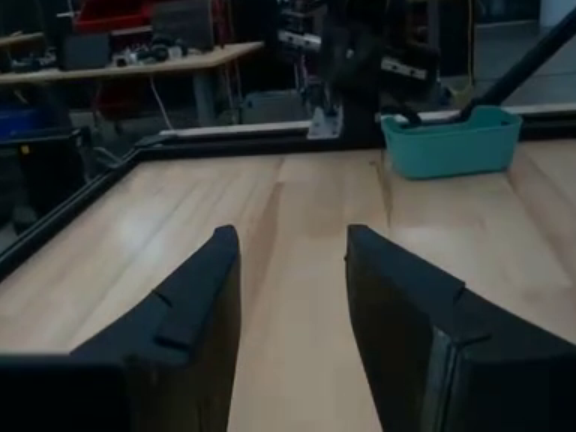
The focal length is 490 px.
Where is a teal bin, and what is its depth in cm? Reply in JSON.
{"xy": [468, 147], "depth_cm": 57.9}
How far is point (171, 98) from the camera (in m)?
3.557
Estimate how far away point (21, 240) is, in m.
0.553
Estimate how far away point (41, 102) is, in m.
3.495
